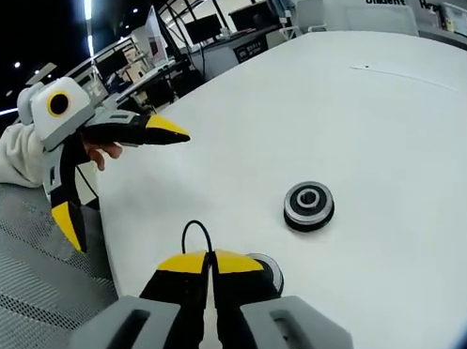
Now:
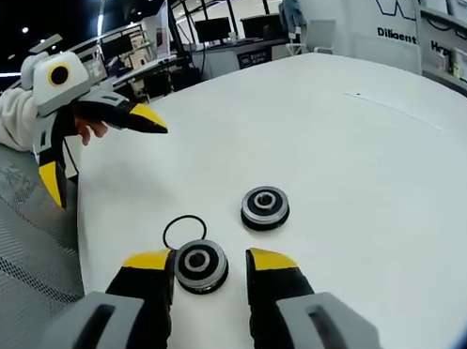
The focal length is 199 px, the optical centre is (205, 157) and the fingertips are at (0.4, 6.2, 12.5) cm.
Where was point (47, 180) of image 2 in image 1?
[61, 222]
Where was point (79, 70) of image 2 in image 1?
[79, 95]
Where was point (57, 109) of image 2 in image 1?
[63, 140]
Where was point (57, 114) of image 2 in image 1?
[64, 146]
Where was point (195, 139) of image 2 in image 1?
[217, 141]
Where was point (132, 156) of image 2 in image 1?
[155, 169]
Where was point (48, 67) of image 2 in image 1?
[45, 97]
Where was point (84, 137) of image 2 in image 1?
[98, 162]
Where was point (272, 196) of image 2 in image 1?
[316, 192]
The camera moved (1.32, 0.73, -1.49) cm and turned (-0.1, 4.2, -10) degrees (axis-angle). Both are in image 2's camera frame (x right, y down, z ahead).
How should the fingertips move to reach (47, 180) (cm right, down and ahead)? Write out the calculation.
In image 1: (61, 222)
Lens distortion: too large to triangulate
Depth by eye ~ 13.8 cm
Right of the camera ~ -14.3 cm
Down from the camera ~ 2.1 cm
From the fingertips = (right, down, depth) - fingertips = (-14.3, 2.1, 13.8) - (0.4, 6.2, 12.5) = (-14.7, -4.1, 1.3) cm
Would closing now pinch that exact spot? no
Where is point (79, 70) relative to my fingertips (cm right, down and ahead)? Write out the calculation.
In image 1: (79, 95)
Lens distortion: too large to triangulate
Depth by eye ~ 18.7 cm
Right of the camera ~ -15.1 cm
Down from the camera ~ -10.4 cm
From the fingertips = (right, down, depth) - fingertips = (-15.1, -10.4, 18.7) - (0.4, 6.2, 12.5) = (-15.5, -16.6, 6.2) cm
Would closing now pinch that exact spot? no
